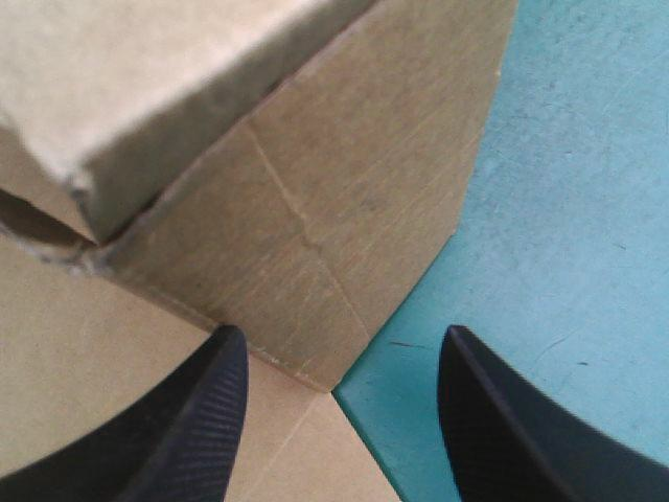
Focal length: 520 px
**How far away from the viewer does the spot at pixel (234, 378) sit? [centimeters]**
Depth: 10.9 centimeters.

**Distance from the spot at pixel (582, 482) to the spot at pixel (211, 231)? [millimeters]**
Close to 67 millimeters.

